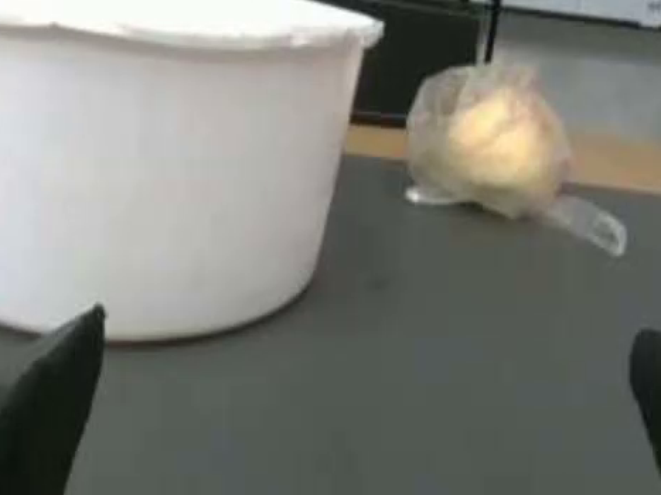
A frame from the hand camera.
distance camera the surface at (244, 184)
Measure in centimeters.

around 26.5 cm

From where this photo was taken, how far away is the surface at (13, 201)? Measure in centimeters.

around 24.0 cm

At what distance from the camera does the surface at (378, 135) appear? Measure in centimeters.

around 67.0 cm

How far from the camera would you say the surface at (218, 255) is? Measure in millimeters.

around 270 mm

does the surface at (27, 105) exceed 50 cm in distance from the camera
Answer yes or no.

no

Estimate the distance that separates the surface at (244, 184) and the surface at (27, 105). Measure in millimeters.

around 78 mm

